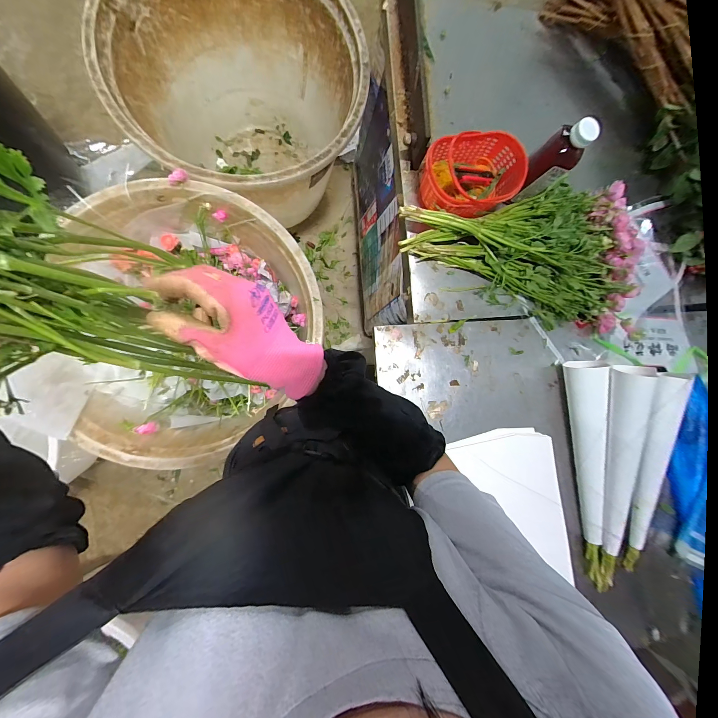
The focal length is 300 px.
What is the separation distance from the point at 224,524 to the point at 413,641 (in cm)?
17.3

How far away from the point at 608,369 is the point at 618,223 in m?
0.345

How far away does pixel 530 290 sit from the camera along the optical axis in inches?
27.62

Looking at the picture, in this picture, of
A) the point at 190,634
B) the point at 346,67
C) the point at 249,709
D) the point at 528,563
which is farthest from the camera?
the point at 346,67

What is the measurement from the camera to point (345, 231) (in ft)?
4.759

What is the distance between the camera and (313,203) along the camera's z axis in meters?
1.340

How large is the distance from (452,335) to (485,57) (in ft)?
2.189

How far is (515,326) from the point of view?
722 mm

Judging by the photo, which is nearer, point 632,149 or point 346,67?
point 632,149

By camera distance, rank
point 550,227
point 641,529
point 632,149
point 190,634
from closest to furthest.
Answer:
point 190,634 → point 550,227 → point 641,529 → point 632,149

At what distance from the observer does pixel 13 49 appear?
4.161 ft

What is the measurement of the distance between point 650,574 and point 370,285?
1099 mm

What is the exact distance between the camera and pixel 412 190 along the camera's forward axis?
681 millimetres

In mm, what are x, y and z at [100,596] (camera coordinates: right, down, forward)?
(-162, 148, 190)

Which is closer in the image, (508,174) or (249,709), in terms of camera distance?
(249,709)

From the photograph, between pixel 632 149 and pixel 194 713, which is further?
pixel 632 149

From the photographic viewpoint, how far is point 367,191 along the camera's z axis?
45.50 inches

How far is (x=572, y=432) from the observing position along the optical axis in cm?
72.5

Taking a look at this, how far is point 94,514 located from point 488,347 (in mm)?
1551

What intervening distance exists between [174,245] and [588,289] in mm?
1159

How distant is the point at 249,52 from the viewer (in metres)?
1.152

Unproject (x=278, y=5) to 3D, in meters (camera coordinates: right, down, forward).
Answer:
(-0.272, -1.194, 1.026)

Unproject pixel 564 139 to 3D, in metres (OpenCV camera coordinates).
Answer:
(0.385, -0.409, 0.568)
